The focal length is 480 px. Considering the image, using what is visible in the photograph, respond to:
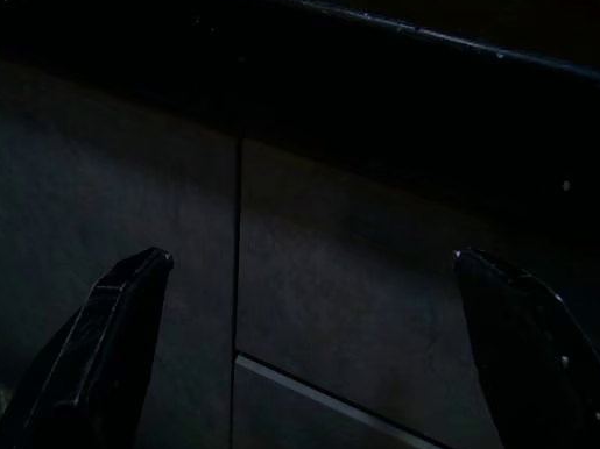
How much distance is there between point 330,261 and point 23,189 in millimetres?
202

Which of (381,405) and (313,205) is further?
(381,405)

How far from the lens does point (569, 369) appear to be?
0.237ft

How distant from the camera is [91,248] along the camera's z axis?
307mm

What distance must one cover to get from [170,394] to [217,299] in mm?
181

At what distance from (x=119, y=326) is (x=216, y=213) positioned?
163 millimetres

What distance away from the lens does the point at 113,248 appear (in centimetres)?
29.6

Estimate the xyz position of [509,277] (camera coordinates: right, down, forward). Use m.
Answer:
(0.040, 0.010, 0.093)

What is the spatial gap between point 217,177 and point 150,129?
38 millimetres

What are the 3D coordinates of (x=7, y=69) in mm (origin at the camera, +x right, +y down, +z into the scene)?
(-144, -76, 223)

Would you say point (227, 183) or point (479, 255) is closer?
point (479, 255)

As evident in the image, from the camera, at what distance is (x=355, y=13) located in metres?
0.126

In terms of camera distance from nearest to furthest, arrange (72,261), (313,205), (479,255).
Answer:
(479,255) < (313,205) < (72,261)

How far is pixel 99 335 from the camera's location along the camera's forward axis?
2.90 inches

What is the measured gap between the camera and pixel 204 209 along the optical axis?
0.240 meters

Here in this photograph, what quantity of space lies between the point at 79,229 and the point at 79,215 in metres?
0.015

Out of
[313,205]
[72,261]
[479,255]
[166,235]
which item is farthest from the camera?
[72,261]

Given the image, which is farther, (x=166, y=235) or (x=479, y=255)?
(x=166, y=235)

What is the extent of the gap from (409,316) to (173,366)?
22.4 centimetres

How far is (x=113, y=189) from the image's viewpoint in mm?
256

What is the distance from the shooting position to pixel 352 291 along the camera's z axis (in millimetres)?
238

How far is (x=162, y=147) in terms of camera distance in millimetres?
221

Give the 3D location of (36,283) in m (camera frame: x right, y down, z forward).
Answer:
(-0.214, 0.048, 0.376)
